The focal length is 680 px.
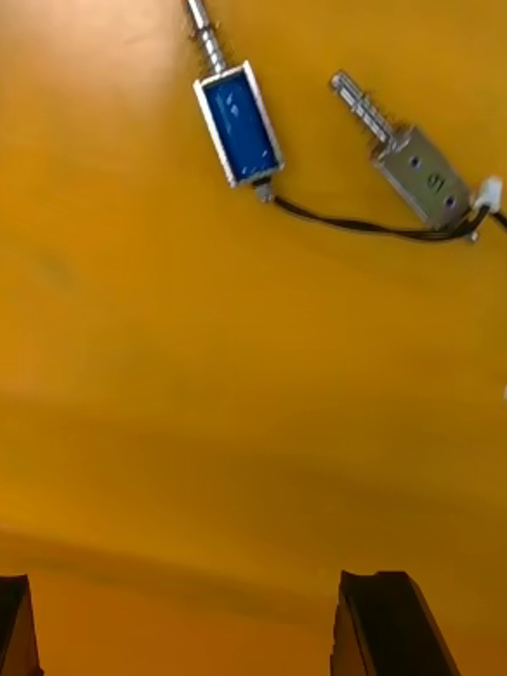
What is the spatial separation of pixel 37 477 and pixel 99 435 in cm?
2.8

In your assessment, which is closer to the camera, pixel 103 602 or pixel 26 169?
pixel 26 169

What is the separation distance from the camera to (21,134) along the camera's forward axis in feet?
0.626

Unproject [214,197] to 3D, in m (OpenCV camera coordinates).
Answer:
(-0.012, -0.042, 0.202)

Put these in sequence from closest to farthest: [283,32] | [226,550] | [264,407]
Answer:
[283,32] < [264,407] < [226,550]

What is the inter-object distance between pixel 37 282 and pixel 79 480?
0.236 feet

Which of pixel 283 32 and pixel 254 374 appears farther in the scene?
pixel 254 374

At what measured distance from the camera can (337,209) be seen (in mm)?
206

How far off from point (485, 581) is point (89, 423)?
15.4 centimetres

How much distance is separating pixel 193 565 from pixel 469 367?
118mm

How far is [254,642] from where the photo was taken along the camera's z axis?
23.9 cm

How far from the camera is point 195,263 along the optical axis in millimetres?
210

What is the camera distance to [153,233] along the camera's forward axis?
0.673ft

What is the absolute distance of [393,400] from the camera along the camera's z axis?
23.2cm

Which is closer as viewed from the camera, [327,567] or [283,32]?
[283,32]

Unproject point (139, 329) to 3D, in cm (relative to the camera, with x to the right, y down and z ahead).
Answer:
(-3.6, -0.3, 21.7)

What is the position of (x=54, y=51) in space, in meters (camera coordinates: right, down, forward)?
(-0.056, -0.081, 0.183)

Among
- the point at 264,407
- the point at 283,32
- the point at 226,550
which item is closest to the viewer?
the point at 283,32

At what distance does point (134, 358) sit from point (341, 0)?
4.87 inches

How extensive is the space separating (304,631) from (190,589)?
1.67 inches

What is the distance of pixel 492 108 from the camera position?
0.199 m

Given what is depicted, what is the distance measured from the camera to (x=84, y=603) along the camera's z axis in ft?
0.756

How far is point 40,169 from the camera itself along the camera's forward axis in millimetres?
195
